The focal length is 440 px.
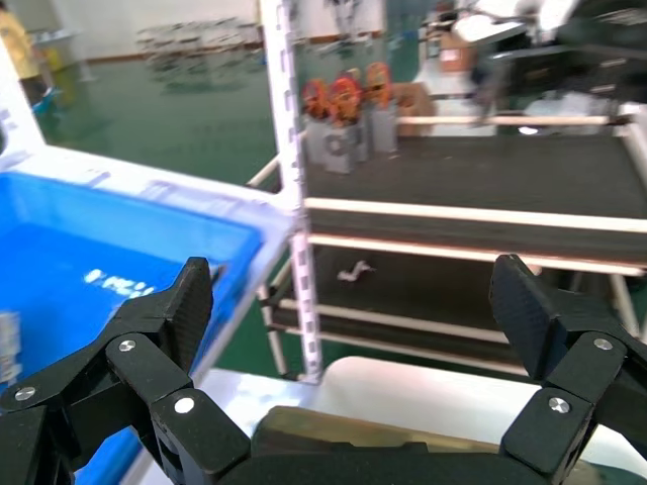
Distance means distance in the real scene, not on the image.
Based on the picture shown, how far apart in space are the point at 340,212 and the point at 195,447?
112.8 cm

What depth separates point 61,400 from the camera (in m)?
0.09

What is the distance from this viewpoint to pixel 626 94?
0.835 ft

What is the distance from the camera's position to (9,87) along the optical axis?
2.365 ft

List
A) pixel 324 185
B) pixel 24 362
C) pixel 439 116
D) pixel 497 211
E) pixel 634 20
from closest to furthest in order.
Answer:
1. pixel 634 20
2. pixel 24 362
3. pixel 497 211
4. pixel 324 185
5. pixel 439 116

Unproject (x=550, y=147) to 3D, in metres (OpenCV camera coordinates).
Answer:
(0.780, -0.329, 1.506)

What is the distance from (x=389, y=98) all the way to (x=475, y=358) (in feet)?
3.08

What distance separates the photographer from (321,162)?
1.54 m

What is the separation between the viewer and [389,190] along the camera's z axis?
1.31 m

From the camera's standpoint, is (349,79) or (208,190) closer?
(208,190)

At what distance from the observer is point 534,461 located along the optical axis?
7.1 centimetres

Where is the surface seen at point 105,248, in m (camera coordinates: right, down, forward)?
(-0.275, 0.007, 0.553)

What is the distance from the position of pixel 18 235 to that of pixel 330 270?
3.759 feet

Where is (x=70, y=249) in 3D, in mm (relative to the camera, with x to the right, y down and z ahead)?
(-317, 8, 549)

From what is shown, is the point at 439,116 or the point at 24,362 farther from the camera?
the point at 439,116

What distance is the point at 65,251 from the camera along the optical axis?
54.4cm

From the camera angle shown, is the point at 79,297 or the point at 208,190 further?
the point at 208,190

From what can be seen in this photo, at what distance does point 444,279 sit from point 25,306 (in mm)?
1339

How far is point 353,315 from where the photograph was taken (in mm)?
1424

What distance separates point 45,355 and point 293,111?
0.39 metres

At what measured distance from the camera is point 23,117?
75.3 cm

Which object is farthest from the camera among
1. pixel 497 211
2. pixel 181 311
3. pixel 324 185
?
pixel 324 185

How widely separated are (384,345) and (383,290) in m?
0.25
